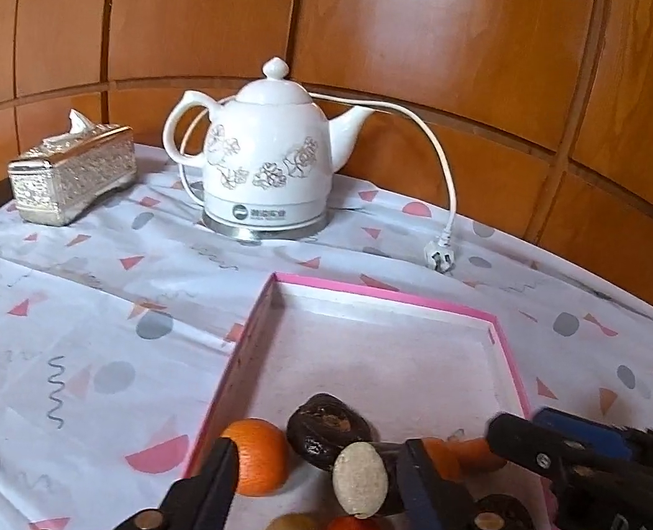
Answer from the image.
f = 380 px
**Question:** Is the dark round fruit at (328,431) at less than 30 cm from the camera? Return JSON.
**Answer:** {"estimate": true}

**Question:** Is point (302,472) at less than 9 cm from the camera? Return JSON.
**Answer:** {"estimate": false}

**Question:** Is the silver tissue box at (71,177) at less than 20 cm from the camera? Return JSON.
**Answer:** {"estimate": false}

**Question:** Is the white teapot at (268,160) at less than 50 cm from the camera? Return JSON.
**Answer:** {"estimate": true}

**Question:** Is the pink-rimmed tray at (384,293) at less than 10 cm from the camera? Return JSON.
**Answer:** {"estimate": false}

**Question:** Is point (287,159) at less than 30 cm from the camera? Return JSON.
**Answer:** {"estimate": false}

